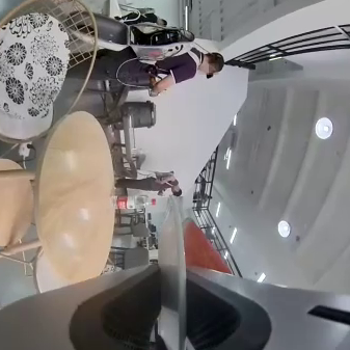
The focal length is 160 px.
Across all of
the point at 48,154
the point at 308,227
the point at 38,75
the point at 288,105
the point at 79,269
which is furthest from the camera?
the point at 288,105

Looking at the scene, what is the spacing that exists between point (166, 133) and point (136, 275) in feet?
12.512

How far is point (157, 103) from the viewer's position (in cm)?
338.2

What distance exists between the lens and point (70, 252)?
0.312m

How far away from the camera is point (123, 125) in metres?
1.896

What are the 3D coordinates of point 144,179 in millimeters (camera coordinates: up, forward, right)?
(-102, 3127, -609)

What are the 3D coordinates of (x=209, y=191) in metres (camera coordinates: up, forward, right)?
(-0.703, 6.620, 1.474)

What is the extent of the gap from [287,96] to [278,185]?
293.3 cm

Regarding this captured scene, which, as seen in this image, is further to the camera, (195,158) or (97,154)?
(195,158)

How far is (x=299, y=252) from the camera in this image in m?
3.614

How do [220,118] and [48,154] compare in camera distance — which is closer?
[48,154]

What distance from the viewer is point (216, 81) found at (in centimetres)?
350.5

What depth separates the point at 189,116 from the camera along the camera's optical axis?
3.709 m

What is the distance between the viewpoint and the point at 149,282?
0.087 m

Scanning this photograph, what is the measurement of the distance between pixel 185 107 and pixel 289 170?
3.832m

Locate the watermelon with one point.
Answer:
(200, 241)

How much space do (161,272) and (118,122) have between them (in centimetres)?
215.9

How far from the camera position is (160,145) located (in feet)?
12.604
